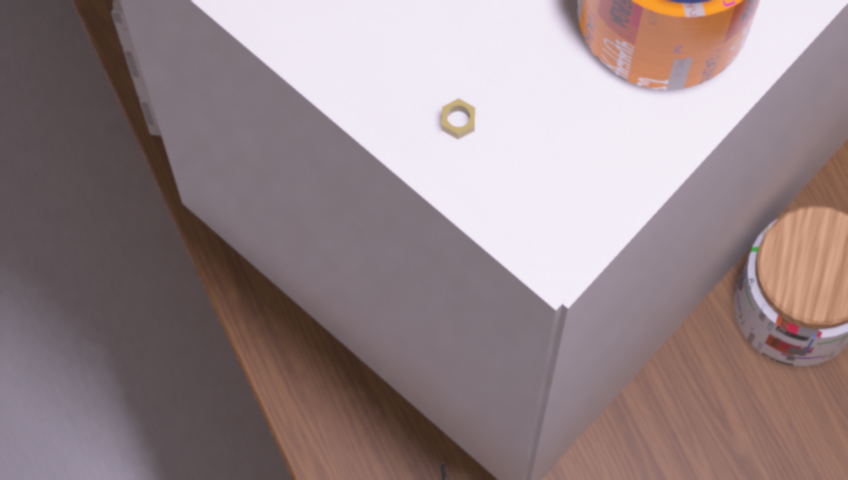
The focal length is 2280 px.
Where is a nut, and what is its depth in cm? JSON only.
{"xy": [458, 107], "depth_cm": 109.4}
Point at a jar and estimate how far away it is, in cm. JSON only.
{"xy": [797, 288], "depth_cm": 142.6}
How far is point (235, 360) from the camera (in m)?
2.145
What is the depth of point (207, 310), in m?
2.160
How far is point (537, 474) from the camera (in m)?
1.444
